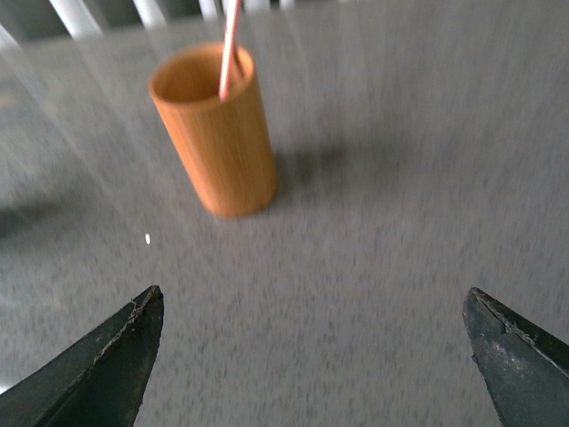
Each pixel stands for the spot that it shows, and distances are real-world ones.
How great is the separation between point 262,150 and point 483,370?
22.8 cm

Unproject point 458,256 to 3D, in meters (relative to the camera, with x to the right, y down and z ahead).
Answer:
(0.138, 0.034, 0.288)

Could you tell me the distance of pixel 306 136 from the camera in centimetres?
38.0

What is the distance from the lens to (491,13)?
0.453 meters

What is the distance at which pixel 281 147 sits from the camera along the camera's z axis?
376 millimetres

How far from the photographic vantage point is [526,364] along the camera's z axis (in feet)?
0.252

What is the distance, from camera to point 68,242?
347 millimetres

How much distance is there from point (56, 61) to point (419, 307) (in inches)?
22.95

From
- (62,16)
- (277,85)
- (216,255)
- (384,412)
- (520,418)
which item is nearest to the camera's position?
(520,418)

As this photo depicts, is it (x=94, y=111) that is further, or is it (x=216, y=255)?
(x=94, y=111)

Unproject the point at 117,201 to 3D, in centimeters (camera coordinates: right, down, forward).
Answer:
(-17.0, -1.3, 36.7)

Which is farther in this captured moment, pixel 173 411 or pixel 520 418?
pixel 173 411

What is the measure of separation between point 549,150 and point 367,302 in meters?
0.226

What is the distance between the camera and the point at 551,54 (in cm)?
39.9

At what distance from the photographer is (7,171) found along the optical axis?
0.414 meters

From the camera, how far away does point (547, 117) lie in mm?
353

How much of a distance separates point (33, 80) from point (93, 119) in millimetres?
153

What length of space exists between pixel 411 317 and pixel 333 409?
8.6cm

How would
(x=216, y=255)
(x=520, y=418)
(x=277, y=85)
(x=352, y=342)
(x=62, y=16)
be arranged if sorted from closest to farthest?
(x=520, y=418) < (x=352, y=342) < (x=216, y=255) < (x=277, y=85) < (x=62, y=16)

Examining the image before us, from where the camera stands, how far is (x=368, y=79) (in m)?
0.415

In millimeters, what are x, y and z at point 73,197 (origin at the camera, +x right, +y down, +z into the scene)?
(-222, -17, 379)

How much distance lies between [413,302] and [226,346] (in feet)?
0.474

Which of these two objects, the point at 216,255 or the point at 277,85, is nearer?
the point at 216,255
